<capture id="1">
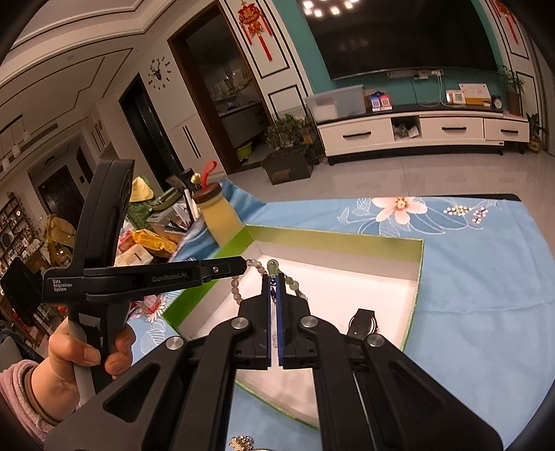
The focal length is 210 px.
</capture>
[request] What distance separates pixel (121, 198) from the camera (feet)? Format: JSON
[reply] {"result_ft": 0.4}
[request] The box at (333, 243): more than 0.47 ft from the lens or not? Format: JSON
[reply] {"result": true}
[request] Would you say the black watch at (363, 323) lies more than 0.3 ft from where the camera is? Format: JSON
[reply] {"result": true}
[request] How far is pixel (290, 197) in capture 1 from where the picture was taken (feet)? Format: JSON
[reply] {"result_ft": 5.2}
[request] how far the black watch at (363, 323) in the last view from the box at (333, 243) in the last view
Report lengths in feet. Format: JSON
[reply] {"result_ft": 0.4}
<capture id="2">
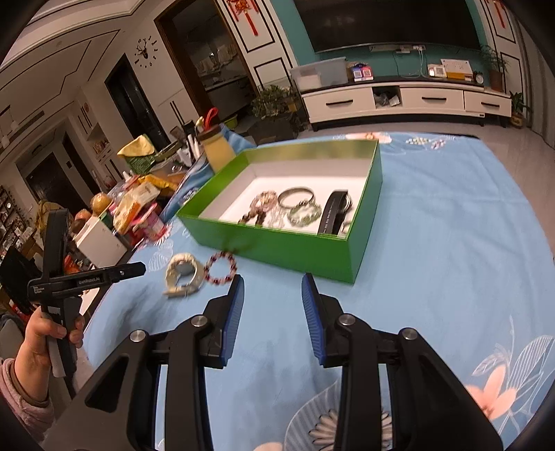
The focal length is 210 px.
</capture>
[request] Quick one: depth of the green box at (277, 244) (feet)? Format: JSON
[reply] {"result_ft": 0.7}
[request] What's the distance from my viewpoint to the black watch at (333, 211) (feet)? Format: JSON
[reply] {"result_ft": 0.9}
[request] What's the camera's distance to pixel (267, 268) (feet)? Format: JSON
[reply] {"result_ft": 0.9}
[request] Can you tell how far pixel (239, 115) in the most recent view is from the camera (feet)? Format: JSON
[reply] {"result_ft": 10.7}
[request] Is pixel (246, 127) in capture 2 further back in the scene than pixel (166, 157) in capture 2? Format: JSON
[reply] {"result": true}
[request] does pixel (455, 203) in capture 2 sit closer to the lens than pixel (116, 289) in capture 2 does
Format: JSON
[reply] {"result": true}
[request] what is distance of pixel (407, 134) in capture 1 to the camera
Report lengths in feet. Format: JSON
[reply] {"result_ft": 4.4}
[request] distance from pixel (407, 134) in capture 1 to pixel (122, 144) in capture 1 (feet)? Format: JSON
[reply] {"result_ft": 13.2}
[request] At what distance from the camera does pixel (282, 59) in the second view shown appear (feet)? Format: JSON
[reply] {"result_ft": 5.2}
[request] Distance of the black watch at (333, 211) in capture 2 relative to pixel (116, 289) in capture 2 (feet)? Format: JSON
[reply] {"result_ft": 1.5}
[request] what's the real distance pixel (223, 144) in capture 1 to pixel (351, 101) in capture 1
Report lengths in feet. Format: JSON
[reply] {"result_ft": 5.9}
